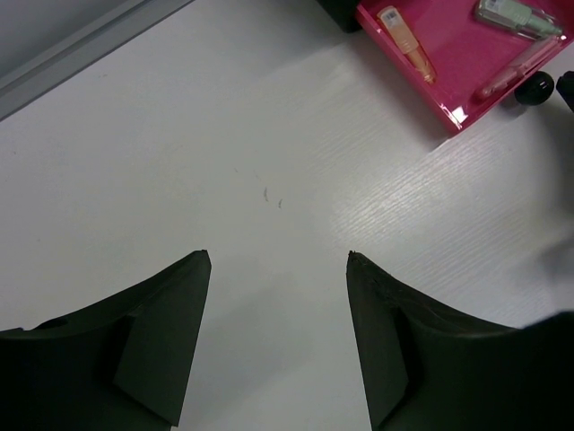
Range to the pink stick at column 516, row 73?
Looks like 31.9 cm.
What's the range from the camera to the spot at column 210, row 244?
About 34.1 cm.
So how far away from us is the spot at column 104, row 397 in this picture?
It's 6.9 cm away.
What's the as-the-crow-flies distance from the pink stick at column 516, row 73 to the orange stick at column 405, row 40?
Around 10.5 cm.
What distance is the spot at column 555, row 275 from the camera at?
Estimated at 32.7 cm.
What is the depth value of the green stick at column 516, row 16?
33.0 cm, roughly.
